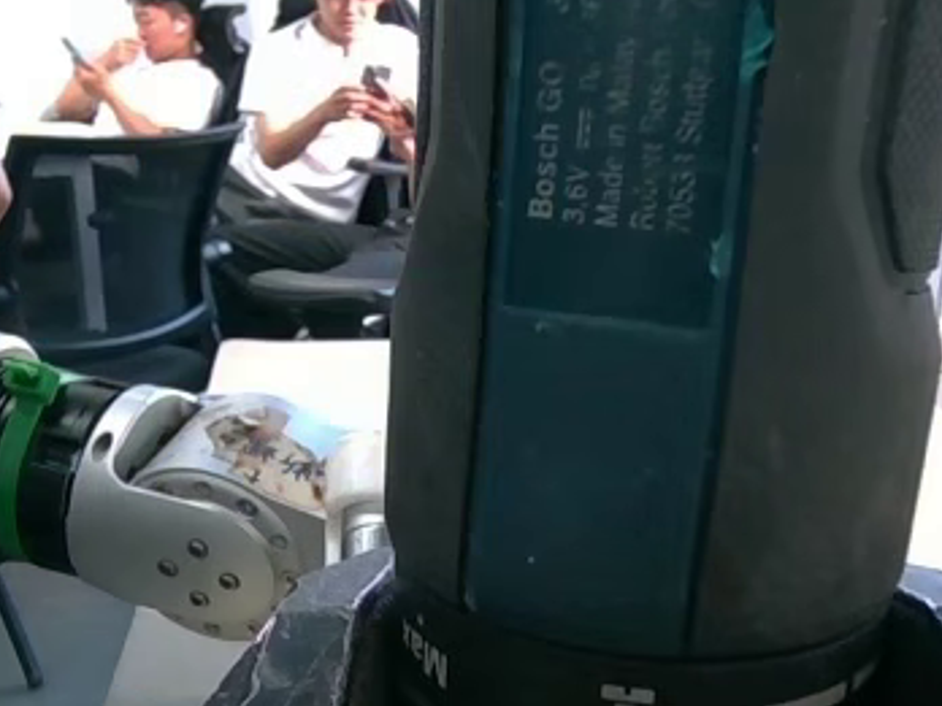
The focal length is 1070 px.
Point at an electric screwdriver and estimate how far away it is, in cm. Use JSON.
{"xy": [664, 344], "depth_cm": 6.2}
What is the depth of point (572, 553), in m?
0.066
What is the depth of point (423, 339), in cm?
6.8
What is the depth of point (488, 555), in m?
0.068
